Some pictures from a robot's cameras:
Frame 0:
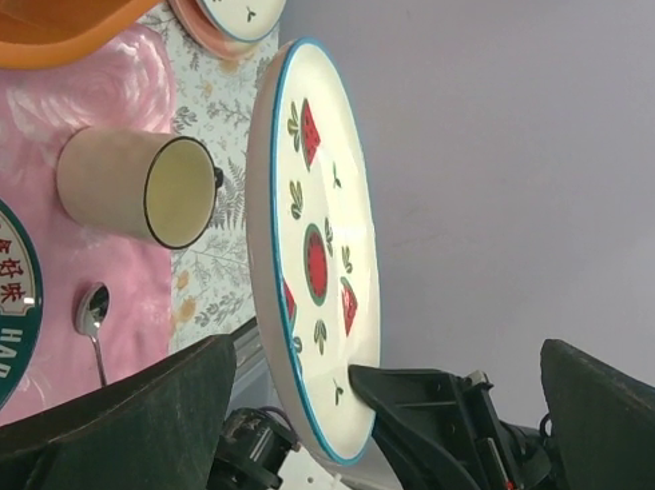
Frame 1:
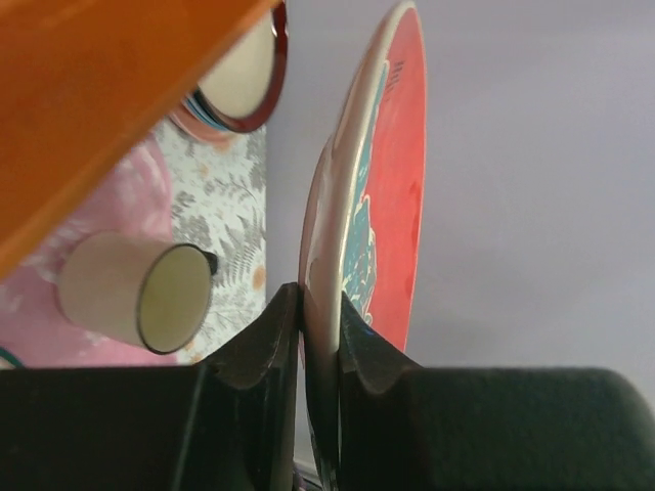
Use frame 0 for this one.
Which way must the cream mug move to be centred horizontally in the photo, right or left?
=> right
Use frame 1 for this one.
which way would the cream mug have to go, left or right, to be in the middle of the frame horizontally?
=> right
